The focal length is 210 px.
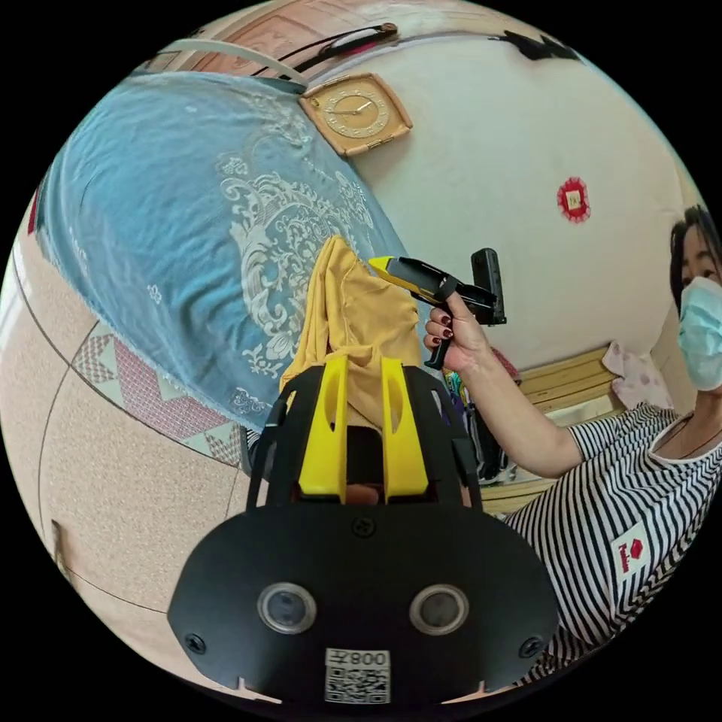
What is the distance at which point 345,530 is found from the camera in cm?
4.6

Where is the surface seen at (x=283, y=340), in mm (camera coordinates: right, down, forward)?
(-97, -33, 241)

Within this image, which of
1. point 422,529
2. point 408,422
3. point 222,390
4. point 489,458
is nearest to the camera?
point 422,529

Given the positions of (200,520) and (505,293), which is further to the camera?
(505,293)

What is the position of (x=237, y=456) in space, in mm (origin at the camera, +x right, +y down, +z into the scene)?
(-436, 304, 610)

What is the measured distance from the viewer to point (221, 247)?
0.574 ft

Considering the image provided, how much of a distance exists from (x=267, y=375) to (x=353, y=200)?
0.664m

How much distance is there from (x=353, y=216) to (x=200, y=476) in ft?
3.018

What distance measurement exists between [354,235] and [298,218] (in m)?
0.248

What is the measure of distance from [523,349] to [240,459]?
2.034 metres

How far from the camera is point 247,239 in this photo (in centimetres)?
20.8

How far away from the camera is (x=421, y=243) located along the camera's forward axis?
3.261 feet

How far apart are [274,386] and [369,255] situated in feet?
1.569

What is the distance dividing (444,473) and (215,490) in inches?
29.87

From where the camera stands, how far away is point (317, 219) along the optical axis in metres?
0.368

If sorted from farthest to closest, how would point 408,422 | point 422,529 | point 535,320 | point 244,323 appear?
1. point 535,320
2. point 244,323
3. point 408,422
4. point 422,529

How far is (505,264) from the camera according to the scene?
98.8cm

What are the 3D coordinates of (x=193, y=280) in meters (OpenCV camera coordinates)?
(-0.172, -0.087, 0.161)

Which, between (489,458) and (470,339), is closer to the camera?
(470,339)

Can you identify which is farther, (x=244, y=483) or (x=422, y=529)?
(x=244, y=483)

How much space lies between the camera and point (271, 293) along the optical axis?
0.744 feet

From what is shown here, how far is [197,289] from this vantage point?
0.166 meters

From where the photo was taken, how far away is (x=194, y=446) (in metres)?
0.497
